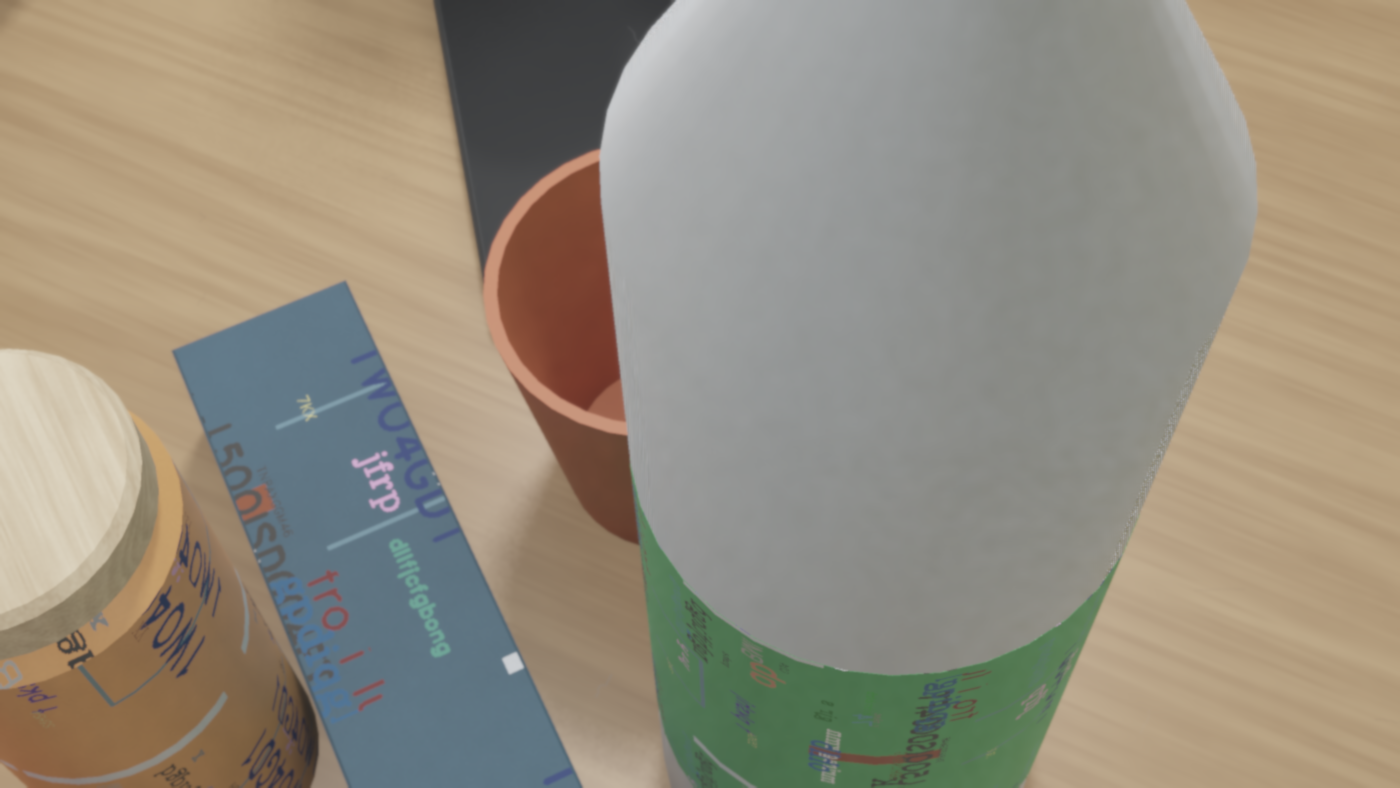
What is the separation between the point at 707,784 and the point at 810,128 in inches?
8.38

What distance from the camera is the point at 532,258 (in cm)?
44.2

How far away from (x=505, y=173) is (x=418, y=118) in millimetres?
39

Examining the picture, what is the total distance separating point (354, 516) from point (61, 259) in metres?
0.144

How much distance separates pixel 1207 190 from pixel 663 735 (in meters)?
0.231

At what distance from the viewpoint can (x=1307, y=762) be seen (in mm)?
451

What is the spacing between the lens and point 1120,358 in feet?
0.760

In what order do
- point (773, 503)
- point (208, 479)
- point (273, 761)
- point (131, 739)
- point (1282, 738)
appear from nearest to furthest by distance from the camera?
1. point (773, 503)
2. point (131, 739)
3. point (273, 761)
4. point (1282, 738)
5. point (208, 479)

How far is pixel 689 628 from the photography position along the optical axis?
32.6 cm

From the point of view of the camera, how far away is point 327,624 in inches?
17.02

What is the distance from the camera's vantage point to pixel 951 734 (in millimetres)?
330

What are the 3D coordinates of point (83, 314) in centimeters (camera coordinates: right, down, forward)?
(-16.9, -2.2, 51.9)

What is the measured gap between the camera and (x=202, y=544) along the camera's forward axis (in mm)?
355

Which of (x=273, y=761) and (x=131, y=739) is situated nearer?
(x=131, y=739)

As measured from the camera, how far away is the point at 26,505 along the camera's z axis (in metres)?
0.321

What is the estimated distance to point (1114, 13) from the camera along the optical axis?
0.209m

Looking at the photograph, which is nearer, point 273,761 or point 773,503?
point 773,503

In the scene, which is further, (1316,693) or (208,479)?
(208,479)

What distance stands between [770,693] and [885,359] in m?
0.111

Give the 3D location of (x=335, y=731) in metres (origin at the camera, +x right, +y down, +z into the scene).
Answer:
(-0.081, 0.075, 0.420)

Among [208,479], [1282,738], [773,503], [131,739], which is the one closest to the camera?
[773,503]

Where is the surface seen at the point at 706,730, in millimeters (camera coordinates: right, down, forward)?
(1, 65, 365)

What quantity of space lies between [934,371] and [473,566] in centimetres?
23.1
